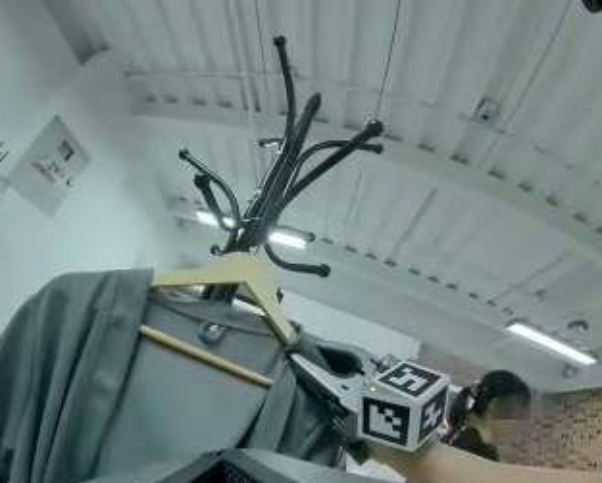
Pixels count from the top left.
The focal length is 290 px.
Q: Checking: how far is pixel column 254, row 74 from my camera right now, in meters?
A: 1.798 meters
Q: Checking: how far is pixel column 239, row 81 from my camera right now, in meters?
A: 1.911 meters
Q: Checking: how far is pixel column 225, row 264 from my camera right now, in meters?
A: 0.374 meters
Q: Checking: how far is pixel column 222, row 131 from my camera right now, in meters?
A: 2.334 meters
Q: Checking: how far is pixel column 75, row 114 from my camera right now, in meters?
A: 1.623 meters
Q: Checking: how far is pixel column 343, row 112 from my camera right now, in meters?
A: 1.921 meters
